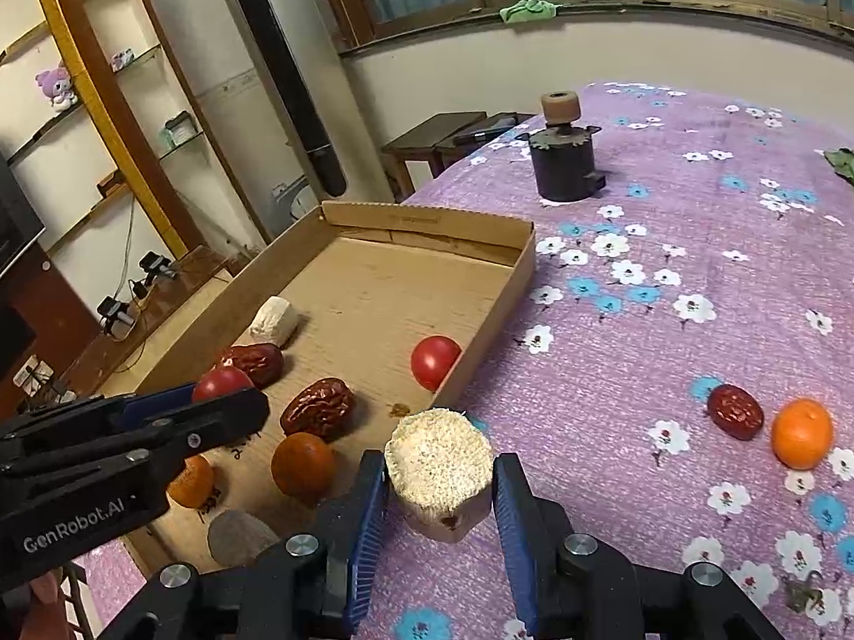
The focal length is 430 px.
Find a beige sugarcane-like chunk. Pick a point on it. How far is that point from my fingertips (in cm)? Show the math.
Where the fingertips would meet: pixel (441, 471), depth ≈ 12.9 cm
Beige sugarcane-like chunk: pixel (440, 466), depth ≈ 11.2 cm
Ahead = object depth - fingertip depth = 11.2 - 12.9 = -1.7 cm
Right of the fingertips ≈ 0.0 cm
Down from the fingertips ≈ -0.6 cm
Straight-line distance = √(ahead² + right² + down²) = √((-1.7)² + 0.0² + (-0.6)²) = 1.8 cm
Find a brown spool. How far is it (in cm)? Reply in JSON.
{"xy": [560, 109], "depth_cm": 30.7}
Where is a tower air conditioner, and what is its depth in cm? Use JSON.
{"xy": [280, 47], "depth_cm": 131.8}
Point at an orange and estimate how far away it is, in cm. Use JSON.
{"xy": [801, 433], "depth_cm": 13.8}
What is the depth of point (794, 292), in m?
0.209
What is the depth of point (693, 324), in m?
0.222
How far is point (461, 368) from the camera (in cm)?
21.6
